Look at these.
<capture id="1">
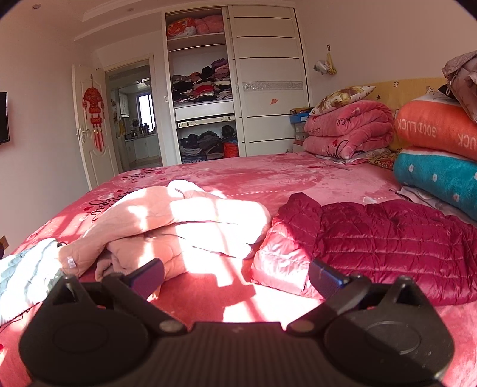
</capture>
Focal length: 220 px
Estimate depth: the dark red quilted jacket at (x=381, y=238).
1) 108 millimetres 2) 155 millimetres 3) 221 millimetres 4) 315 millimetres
4
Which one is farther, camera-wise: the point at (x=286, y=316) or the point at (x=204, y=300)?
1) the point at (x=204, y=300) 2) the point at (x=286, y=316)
1
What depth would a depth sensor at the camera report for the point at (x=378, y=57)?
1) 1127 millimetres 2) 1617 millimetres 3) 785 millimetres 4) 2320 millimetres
1
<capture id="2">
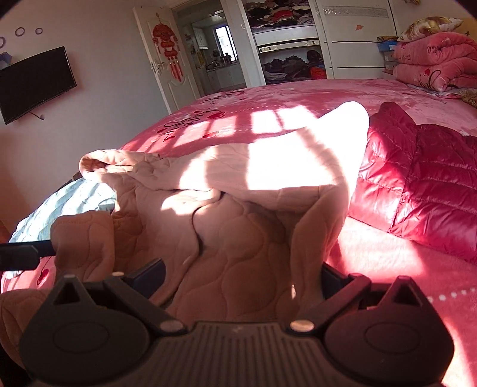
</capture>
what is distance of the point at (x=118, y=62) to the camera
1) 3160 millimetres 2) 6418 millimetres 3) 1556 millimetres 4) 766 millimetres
3
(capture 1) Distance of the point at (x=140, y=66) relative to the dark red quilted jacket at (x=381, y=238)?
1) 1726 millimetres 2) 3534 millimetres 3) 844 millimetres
2
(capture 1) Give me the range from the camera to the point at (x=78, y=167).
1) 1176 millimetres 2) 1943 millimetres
2
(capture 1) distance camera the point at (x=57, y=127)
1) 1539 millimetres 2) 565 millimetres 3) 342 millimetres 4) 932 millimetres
1
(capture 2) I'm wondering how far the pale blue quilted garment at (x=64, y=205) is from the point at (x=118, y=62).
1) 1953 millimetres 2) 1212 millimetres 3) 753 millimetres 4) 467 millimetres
1
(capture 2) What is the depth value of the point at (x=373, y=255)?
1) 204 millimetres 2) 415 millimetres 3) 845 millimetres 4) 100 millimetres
1
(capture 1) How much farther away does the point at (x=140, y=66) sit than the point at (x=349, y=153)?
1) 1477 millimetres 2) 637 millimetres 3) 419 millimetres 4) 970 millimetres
1
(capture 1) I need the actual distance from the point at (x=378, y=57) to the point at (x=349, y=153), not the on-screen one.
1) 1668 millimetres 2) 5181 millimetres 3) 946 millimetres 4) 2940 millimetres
3
